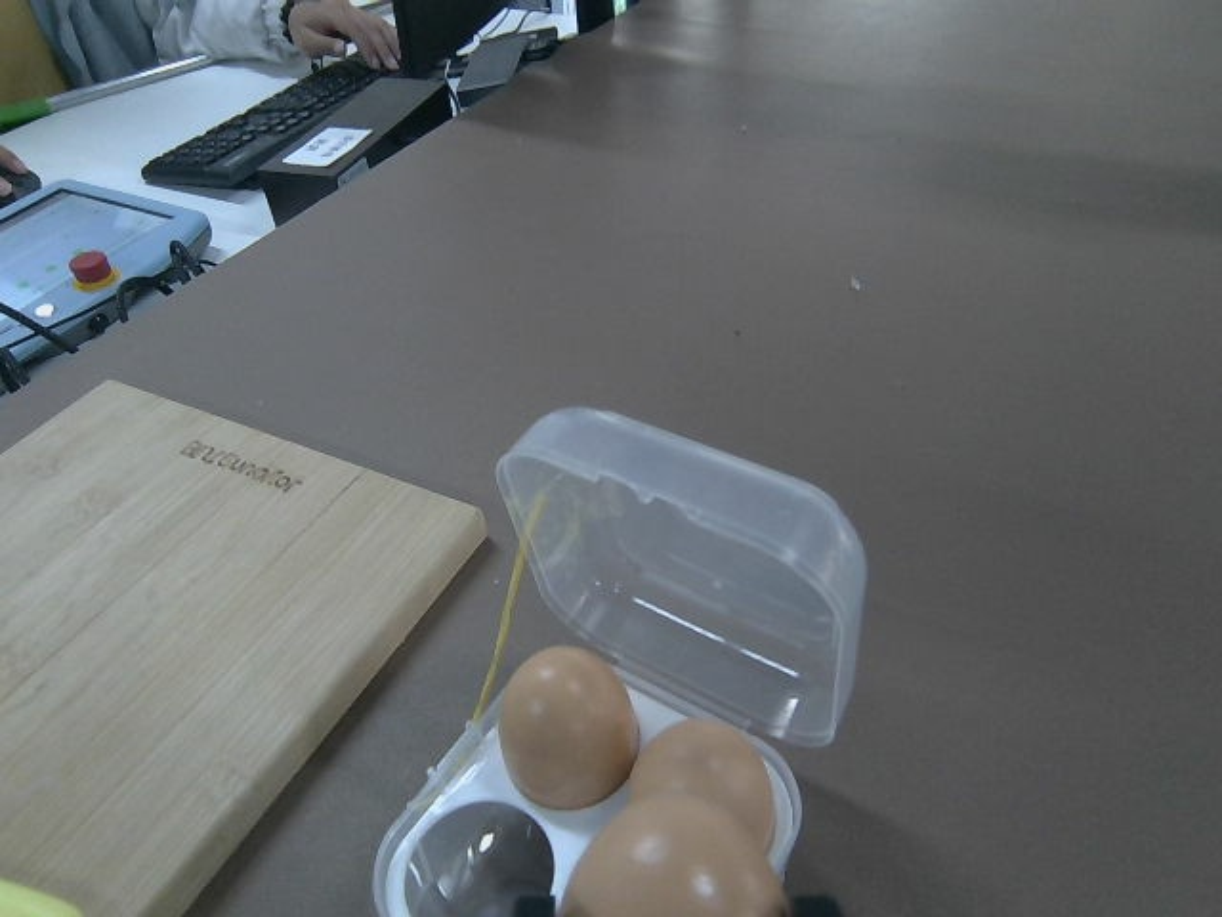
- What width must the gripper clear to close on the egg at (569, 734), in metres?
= 0.041
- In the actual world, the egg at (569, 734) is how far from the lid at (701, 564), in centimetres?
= 6.4
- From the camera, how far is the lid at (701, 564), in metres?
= 0.272
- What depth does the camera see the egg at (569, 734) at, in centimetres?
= 25.6
